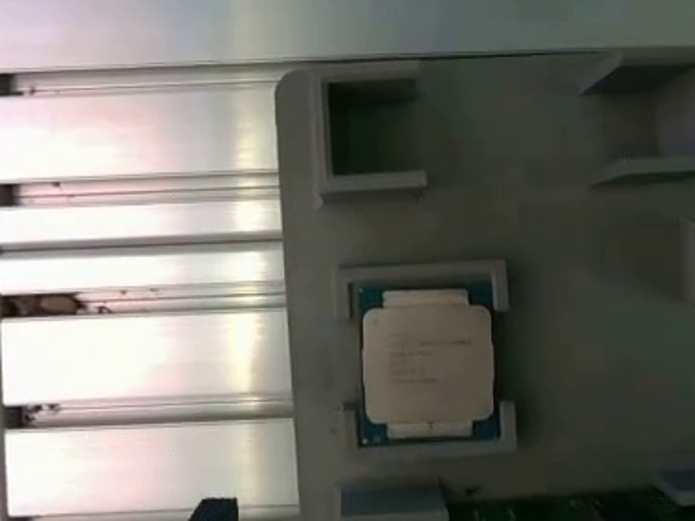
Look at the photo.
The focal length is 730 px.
(1) distance camera the grey fixture located at [617, 211]
Solution: 251 millimeters
(2) what depth is point [125, 136] at
Solution: 259 millimeters
(3) distance from camera to point [446, 244]?
Solution: 251 millimeters
(4) Need depth of point [464, 52] from the camera.
Solution: 256 millimeters
(5) So how far away from us is point [426, 307] in this picture?
Solution: 238 millimeters
(6) Does point [452, 340] fall at a range of less than 100 millimeters from the camera?
Solution: no
